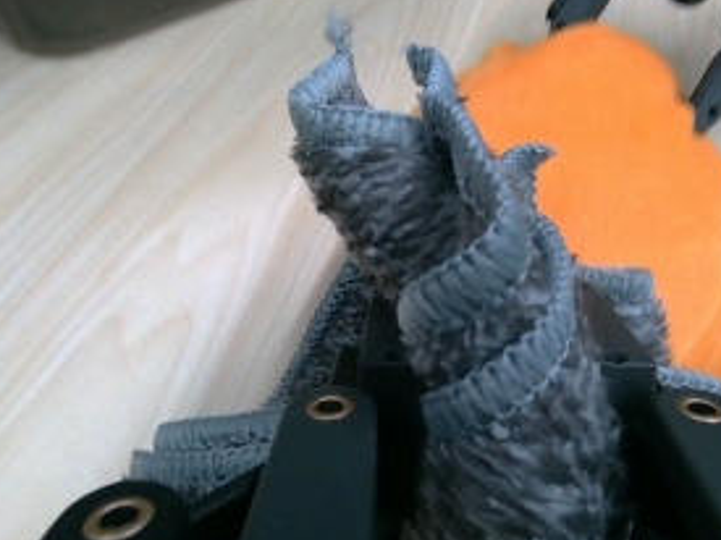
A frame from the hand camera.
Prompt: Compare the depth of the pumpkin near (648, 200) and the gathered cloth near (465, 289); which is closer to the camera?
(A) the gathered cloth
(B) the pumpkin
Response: A

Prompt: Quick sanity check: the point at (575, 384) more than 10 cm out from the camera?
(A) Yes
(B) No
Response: B

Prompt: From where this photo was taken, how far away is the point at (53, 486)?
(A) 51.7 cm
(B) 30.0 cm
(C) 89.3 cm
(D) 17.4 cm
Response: D

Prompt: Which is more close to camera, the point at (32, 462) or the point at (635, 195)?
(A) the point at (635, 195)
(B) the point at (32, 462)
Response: A

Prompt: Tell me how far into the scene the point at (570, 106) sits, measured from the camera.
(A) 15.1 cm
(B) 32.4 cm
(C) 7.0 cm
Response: A

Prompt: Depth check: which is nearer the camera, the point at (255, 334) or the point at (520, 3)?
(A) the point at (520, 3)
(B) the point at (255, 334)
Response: B

